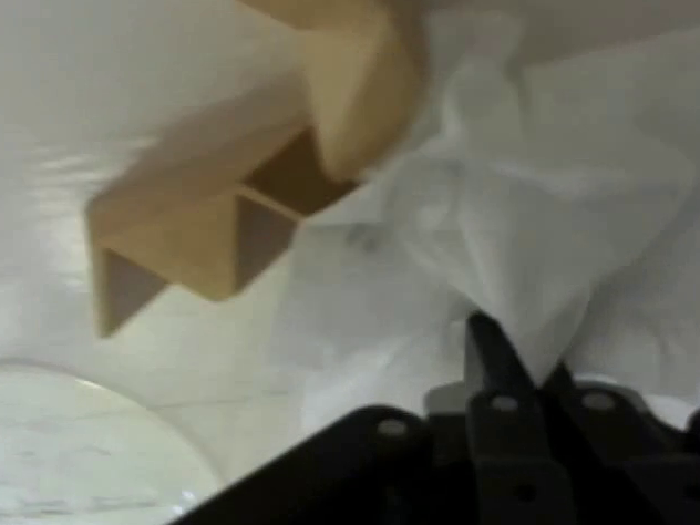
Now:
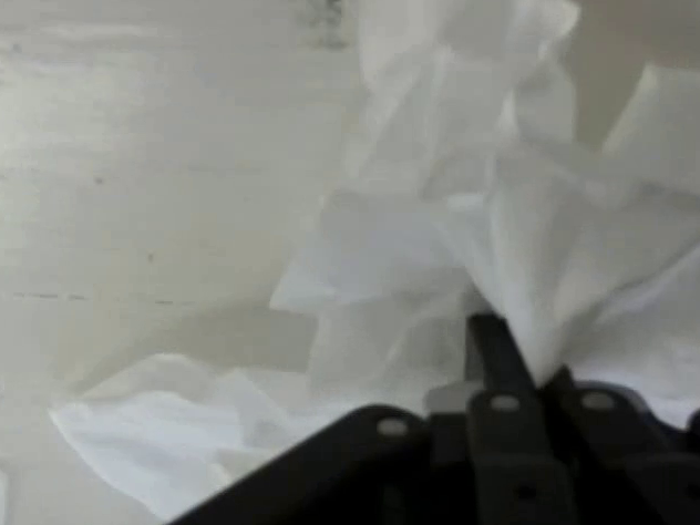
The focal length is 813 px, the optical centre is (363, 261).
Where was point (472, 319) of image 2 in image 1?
moved
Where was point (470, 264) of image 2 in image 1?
moved
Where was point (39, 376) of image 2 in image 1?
hidden
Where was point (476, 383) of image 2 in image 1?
on the gripper
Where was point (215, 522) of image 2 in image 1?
on the gripper
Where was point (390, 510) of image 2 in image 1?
on the gripper
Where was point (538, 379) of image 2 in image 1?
on the gripper
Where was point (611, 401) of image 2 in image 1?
on the gripper
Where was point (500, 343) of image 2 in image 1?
on the gripper
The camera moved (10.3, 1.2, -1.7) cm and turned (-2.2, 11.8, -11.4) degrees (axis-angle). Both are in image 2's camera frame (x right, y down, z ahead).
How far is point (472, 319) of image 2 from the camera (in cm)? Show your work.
Same point in image 1: it moved, so can't triangulate
Estimated depth ~ 16.6 cm
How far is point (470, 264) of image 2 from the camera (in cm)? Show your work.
Same point in image 1: it moved, so can't triangulate
Estimated depth ~ 15.7 cm
